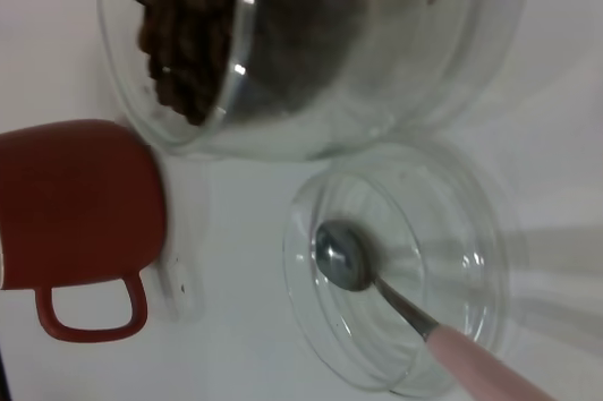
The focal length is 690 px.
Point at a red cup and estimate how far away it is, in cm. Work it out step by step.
Position in the image: (68, 208)
Edge pixels: (52, 123), (92, 341)
Size in the image = sqrt((92 - 52)^2 + (341 - 123)^2) = 222 px
Actual size ≈ 11.9 cm
Distance from the camera = focal length * actual size / size in the image = 690 * 11.9 / 222 = 37.0 cm
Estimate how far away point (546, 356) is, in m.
0.192
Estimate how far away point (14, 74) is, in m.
0.585
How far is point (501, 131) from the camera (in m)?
0.189
